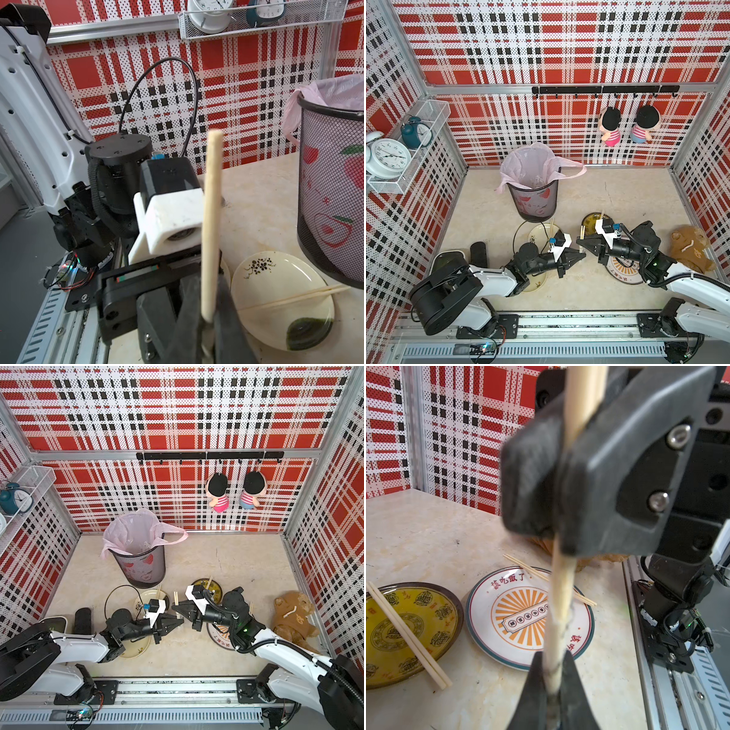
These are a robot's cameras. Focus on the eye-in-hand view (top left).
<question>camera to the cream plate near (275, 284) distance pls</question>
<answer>34.1 centimeters</answer>
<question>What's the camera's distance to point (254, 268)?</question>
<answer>36.9 centimeters</answer>
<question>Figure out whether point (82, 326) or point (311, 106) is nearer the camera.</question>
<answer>point (311, 106)</answer>
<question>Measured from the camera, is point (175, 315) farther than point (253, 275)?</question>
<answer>no</answer>
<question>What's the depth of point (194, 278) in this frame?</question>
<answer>15.8 centimeters</answer>
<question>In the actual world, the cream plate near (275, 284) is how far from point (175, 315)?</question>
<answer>27.6 centimeters</answer>
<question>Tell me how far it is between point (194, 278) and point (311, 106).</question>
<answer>24.7 centimeters</answer>
